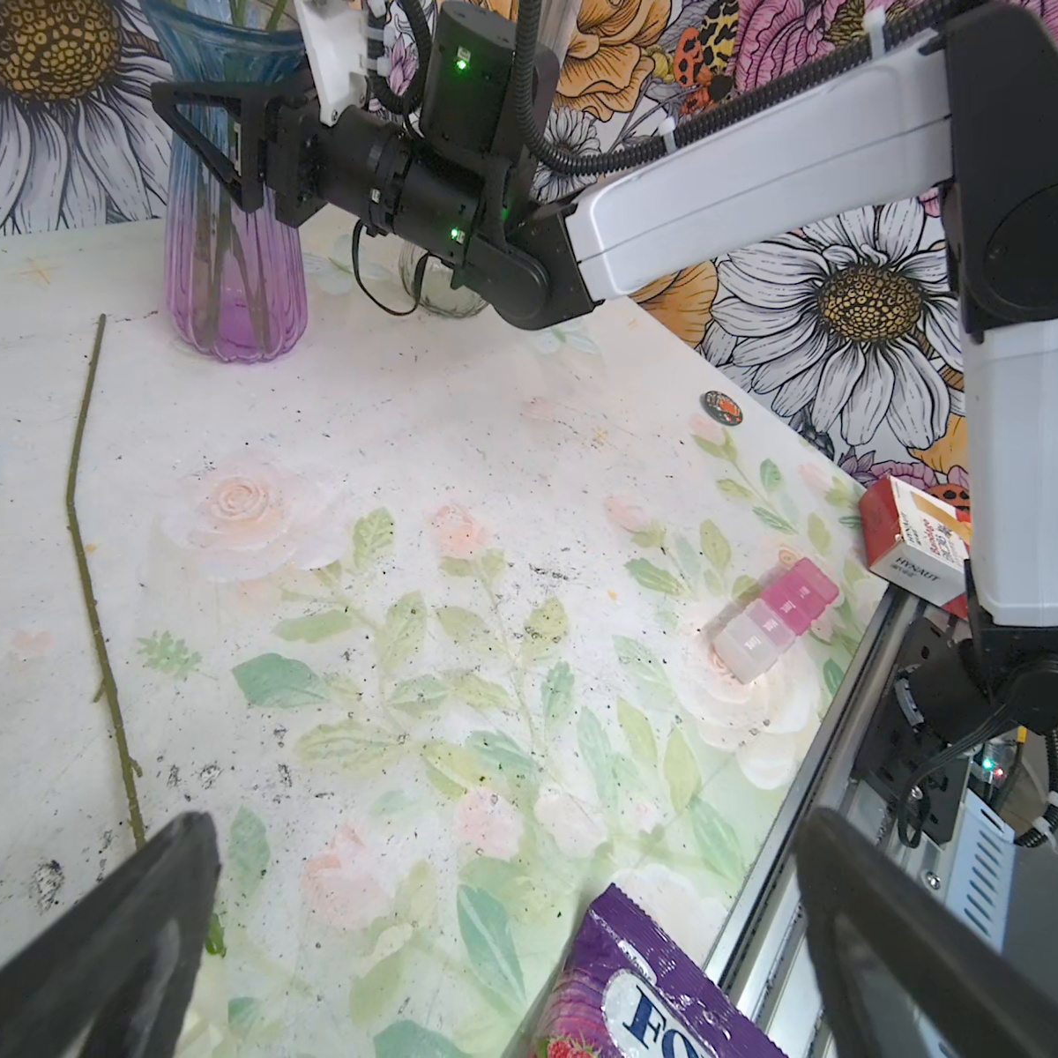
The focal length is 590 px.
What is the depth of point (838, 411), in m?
0.738
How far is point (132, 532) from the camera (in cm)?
36.9
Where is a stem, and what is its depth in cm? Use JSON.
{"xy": [109, 685], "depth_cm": 31.1}
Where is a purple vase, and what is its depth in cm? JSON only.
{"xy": [233, 255], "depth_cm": 42.9}
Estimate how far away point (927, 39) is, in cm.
24.2
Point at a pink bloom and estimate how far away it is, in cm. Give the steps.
Location: (486, 821)
Edges: (459, 802), (519, 844)
Span in the image = √((519 − 459)² + (844 − 802)²) = 73 px
Real span ≈ 4.0 cm
Distance = focal length × real span / span in the image = 590 × 4.0 / 73 = 32.3 cm
